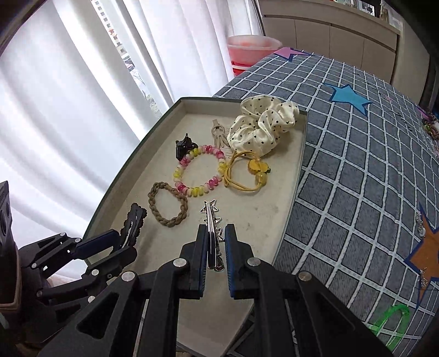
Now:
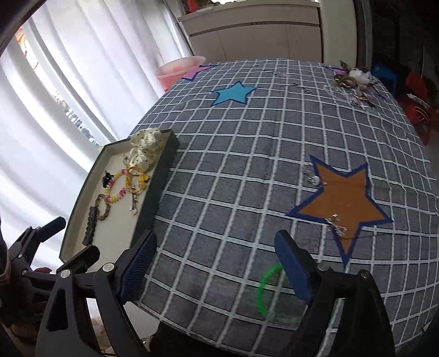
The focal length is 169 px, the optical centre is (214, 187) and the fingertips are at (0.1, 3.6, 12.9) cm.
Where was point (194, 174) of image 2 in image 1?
[334, 186]
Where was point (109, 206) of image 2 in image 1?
[186, 203]
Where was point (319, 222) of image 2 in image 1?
[416, 272]
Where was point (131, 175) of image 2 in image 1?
[238, 158]
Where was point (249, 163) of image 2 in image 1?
[385, 194]
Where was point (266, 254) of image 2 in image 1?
[386, 298]
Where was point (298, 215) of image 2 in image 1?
[409, 262]
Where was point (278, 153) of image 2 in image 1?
[402, 191]
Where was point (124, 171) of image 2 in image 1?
[210, 148]
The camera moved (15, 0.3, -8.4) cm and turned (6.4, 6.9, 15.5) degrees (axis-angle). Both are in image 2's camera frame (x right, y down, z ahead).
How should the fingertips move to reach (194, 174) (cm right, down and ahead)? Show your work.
Match in image 1: (334, 186)
Lens distortion: too large to triangulate
Estimated depth: about 26.3 cm
Right of the camera: about -3.3 cm
Down from the camera: about -2.1 cm
From the fingertips = (right, down, depth) - fingertips = (-3.3, -2.1, 26.3) - (0.1, 3.6, 12.9) = (-3.4, -5.7, 13.4) cm
Is that point where the fingertips would close? no
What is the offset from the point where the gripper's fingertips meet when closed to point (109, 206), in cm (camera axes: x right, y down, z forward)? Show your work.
Match in image 1: (186, 203)
Lens distortion: too large to triangulate
Estimated depth: about 27.2 cm
Right of the camera: about -19.8 cm
Down from the camera: about 3.6 cm
From the fingertips = (right, down, depth) - fingertips = (-19.8, 3.6, 27.2) - (0.1, 3.6, 12.9) = (-19.9, 0.0, 14.3) cm
Is that point where the fingertips would close? no
